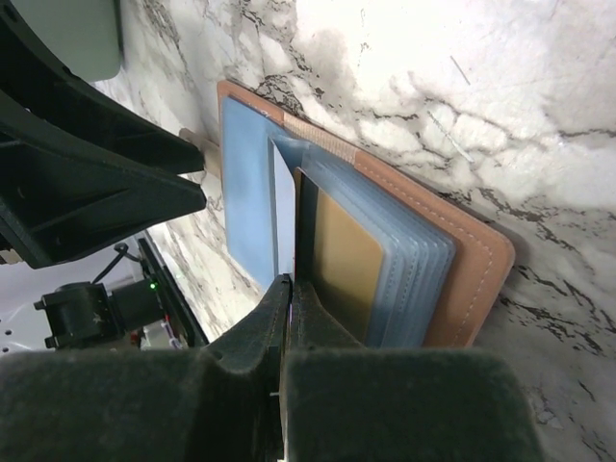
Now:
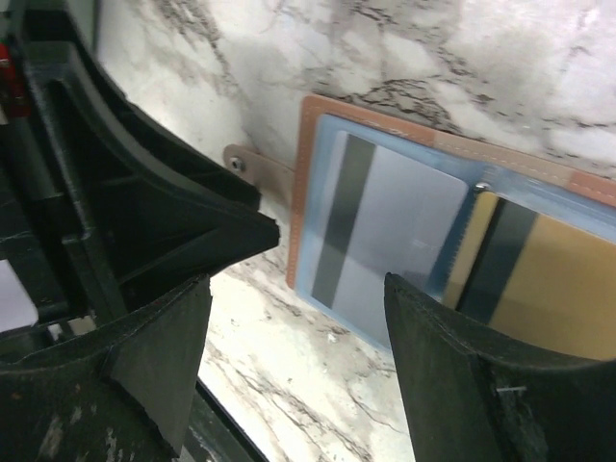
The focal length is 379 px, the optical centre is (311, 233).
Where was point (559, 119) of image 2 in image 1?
[363, 111]
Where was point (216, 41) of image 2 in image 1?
[178, 43]
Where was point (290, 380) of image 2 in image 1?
hidden
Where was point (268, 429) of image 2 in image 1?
hidden
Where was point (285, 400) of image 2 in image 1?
hidden
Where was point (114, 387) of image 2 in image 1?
on the gripper
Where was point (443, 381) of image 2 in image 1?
on the gripper
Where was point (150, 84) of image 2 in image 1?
[152, 80]
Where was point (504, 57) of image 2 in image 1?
[325, 53]
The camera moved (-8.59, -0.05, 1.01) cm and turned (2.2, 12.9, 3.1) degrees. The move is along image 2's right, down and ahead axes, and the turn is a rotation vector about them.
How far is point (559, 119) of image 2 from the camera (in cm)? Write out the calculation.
Match in image 1: (363, 111)
Lens distortion: small
Corrected for the turn = (363, 111) rotated by (-2.2, -12.9, -3.1) degrees = (271, 127)
Shift in x = 271 − 559 = -288 px
Pixels from centre = 271 − 311 = -40 px
Depth = (focal length × move right − pixels from centre × move ahead) / shift = (379 × (-8.59) − (-40) × 1.01) / (-288) = (-3255.61 − (-40.4)) / (-288) = -3215.21 / (-288) = 11.2 cm
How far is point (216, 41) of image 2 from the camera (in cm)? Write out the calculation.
Match in image 1: (178, 43)
Lens distortion: small
Corrected for the turn = (178, 43) rotated by (-2.2, -12.9, -3.1) degrees = (65, 51)
Shift in x = 65 − 216 = -151 px
Pixels from centre = 65 − 311 = -246 px
Depth = (focal length × move right − pixels from centre × move ahead) / shift = (379 × (-8.59) − (-246) × 1.01) / (-151) = (-3255.61 − (-248.46)) / (-151) = -3007.15 / (-151) = 19.9 cm
